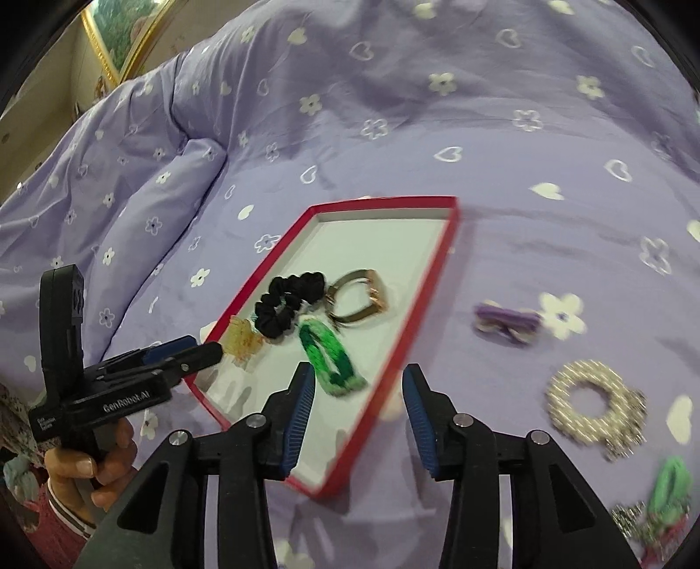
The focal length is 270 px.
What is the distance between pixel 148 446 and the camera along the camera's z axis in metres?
0.206

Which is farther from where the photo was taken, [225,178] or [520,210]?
[225,178]

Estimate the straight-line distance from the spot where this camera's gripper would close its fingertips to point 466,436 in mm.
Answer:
69

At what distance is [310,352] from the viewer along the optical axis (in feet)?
0.720

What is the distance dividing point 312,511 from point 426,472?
8.1cm

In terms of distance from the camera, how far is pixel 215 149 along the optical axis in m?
0.575

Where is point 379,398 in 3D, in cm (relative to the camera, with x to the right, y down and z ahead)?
(1.5, 6.3, 16.5)

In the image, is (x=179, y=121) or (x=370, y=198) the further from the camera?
(x=179, y=121)

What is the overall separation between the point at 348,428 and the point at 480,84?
18.44 inches

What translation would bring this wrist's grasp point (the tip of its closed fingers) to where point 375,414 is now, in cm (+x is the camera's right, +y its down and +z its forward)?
(1.2, 3.8, 3.5)

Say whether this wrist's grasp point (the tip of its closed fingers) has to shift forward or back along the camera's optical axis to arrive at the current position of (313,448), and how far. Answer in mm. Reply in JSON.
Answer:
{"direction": "forward", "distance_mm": 44}

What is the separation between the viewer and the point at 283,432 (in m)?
0.076

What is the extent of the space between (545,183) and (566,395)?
0.750 ft

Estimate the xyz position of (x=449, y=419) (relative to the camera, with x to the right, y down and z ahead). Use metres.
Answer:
(0.031, 0.039, 0.079)

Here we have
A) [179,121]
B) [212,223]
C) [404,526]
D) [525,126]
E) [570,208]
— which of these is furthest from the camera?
[179,121]

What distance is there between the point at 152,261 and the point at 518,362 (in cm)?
70.2

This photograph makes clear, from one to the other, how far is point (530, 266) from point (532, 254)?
1.4 cm

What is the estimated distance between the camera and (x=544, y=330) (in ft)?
0.523

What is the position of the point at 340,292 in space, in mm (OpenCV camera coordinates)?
(-15, -8, 266)

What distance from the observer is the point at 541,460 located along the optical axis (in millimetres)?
54

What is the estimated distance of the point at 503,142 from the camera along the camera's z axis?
0.897 feet

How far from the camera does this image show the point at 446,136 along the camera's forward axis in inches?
12.62

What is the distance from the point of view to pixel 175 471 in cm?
5.1

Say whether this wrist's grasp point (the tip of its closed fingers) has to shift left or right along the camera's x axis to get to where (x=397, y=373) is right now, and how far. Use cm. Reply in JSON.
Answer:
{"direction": "right", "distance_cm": 2.9}

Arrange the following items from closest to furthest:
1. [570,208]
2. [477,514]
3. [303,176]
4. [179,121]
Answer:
[477,514] < [570,208] < [303,176] < [179,121]

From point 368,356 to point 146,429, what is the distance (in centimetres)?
28.4

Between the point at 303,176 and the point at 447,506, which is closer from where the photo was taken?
the point at 447,506
